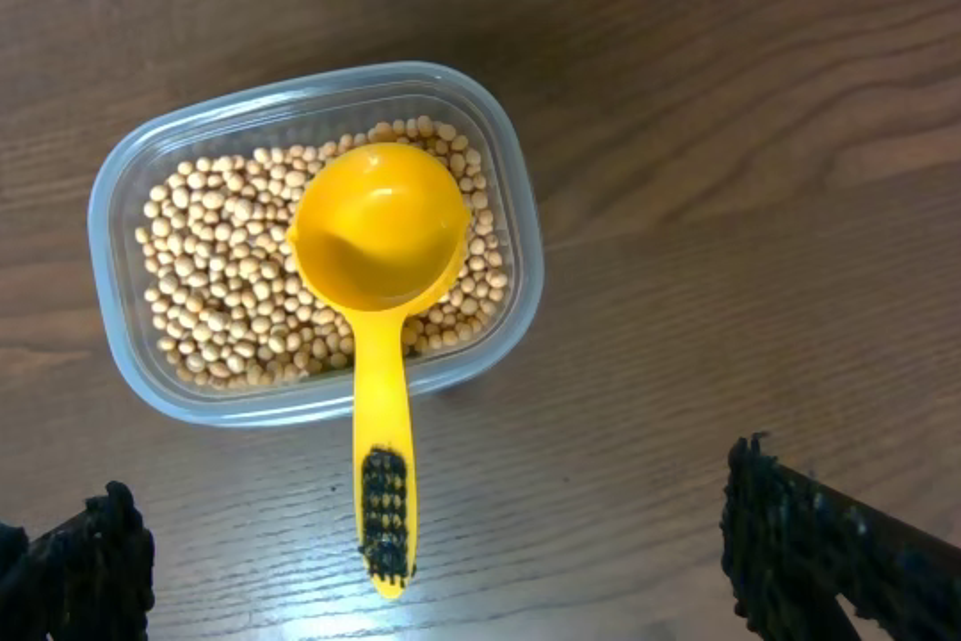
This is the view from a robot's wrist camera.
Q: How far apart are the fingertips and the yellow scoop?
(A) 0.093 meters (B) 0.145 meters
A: (B) 0.145 meters
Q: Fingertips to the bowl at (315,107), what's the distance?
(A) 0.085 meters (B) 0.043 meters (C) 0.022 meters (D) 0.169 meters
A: (D) 0.169 meters
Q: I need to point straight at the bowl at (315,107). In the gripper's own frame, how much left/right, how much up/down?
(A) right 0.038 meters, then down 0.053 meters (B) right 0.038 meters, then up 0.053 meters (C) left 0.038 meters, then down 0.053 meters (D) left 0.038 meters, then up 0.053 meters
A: (D) left 0.038 meters, then up 0.053 meters
